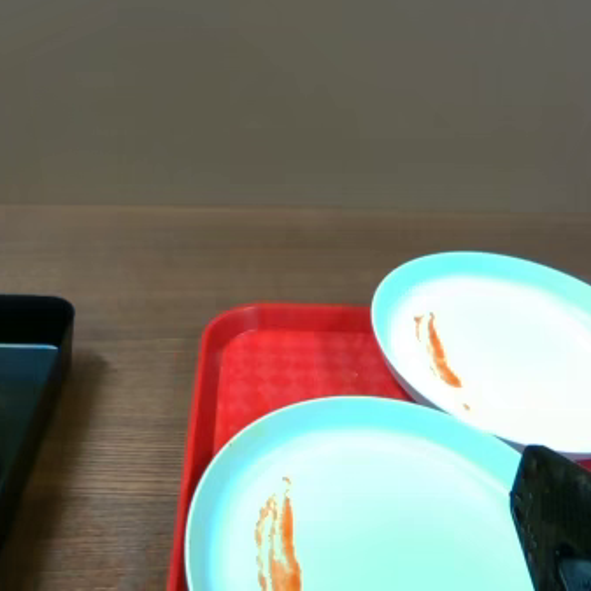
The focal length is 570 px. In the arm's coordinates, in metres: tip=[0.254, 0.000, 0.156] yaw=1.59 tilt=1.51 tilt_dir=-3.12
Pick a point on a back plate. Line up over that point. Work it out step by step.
Back plate: at (528, 346)
Where the gripper would land: below the image
Gap right in the image ≈ 0.213 m
Gap up in the image ≈ 0.255 m
Image right, in the arm's axes = (cos(yaw), sin(yaw)) = (cos(1.59), sin(1.59)) = (-0.019, 1.000)
Image up, in the arm's axes = (-sin(yaw), cos(yaw)) = (-1.000, -0.019)
Move = gap right · image right + gap up · image up = 0.213 · (-0.019, 1.000) + 0.255 · (-1.000, -0.019) = (-0.259, 0.208) m
New position = tip + move = (0.254, 0.000) + (-0.259, 0.208) = (-0.005, 0.208) m
Distance to move = √((-0.259)² + 0.208²) = 0.332 m
Already lined up (within 0.02 m)? 0.332 ≥ 0.02, so no
